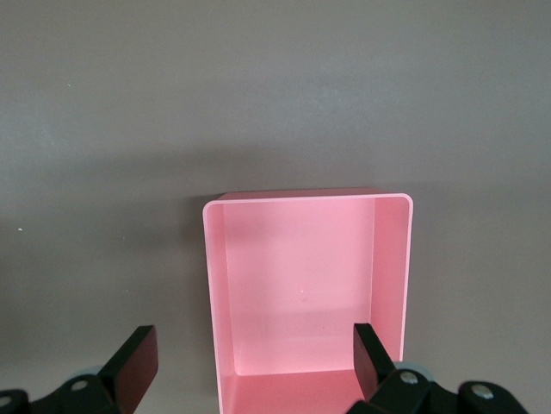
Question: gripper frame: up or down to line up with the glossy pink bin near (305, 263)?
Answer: down

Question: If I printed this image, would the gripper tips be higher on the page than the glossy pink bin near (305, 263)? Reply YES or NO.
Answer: NO

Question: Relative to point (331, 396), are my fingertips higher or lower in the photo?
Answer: higher

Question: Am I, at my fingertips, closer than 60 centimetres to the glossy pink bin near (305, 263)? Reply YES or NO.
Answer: YES

